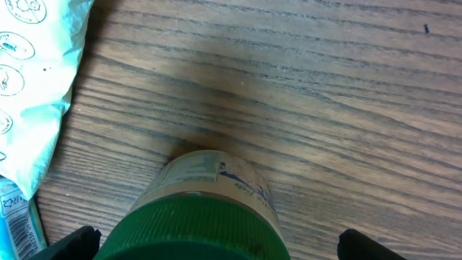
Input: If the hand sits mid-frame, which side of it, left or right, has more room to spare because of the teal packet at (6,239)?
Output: Right.
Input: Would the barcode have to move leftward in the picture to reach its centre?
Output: No.
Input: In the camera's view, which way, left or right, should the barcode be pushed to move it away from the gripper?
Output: Left.
